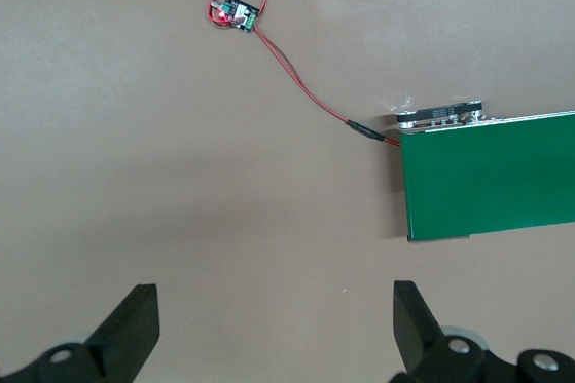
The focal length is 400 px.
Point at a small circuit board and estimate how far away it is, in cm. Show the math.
Position in the image: (240, 12)
Opposite edges: (221, 5), (254, 22)
Span in pixels = √((254 - 221)² + (22 - 5)²) = 37 px
Actual span ≈ 5.1 cm
Depth = focal length · actual span / span in pixels = 400 · 5.1 / 37 = 55.1 cm
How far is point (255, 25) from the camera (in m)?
0.566
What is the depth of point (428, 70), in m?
0.572
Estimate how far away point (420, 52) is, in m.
0.568
